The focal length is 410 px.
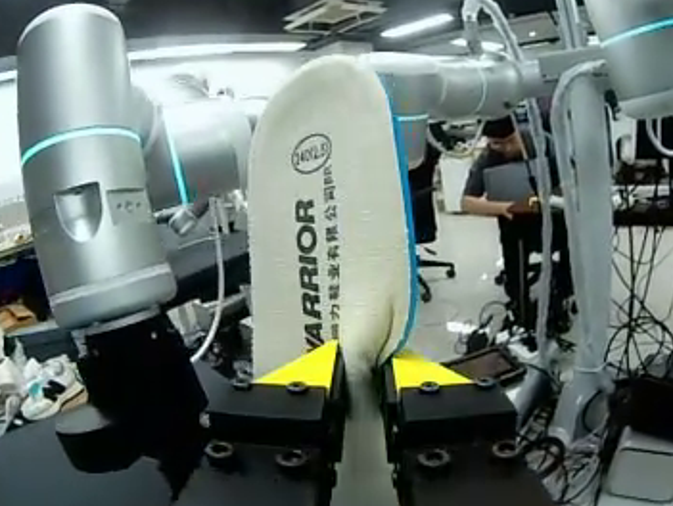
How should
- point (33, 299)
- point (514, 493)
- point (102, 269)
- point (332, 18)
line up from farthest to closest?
point (332, 18) > point (33, 299) > point (102, 269) > point (514, 493)

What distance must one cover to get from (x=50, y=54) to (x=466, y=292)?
8.401 ft

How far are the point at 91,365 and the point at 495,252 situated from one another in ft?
10.273

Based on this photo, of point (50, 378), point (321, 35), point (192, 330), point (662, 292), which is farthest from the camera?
point (321, 35)

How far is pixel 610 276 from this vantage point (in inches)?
33.66

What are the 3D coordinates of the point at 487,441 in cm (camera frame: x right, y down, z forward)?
(3.1, 4.1, 7.5)

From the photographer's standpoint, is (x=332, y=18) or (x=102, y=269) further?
(x=332, y=18)

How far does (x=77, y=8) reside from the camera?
21.1cm

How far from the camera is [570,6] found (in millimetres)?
663

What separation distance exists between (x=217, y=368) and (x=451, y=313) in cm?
134.2

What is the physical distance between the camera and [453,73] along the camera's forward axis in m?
0.628

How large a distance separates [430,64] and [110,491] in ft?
2.624

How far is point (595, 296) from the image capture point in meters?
0.859

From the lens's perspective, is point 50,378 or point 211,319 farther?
point 211,319

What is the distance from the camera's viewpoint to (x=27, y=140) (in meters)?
0.210

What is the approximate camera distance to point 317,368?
10.3cm

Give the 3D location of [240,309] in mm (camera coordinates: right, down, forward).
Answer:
(-557, 336, 2309)

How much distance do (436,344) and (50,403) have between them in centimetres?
175.7

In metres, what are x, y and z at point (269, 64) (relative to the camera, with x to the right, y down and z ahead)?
(-1.033, -2.753, 5.472)

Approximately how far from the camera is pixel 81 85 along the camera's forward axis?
8.42 inches

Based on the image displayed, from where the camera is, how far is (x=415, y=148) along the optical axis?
598mm

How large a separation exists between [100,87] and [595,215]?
0.951 metres

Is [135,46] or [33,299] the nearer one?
[33,299]
